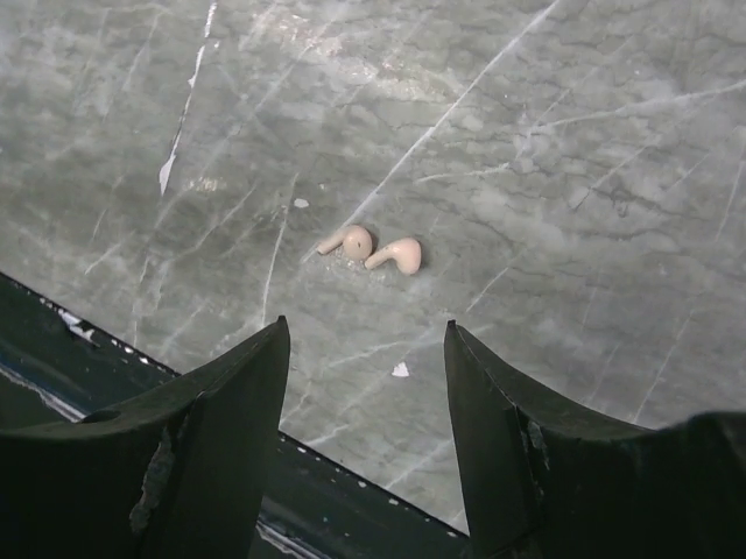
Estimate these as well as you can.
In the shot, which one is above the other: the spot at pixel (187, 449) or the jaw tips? the jaw tips
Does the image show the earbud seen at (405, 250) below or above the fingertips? above
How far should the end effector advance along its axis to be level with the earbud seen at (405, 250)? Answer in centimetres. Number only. 7.5
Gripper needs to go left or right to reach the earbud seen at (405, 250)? right
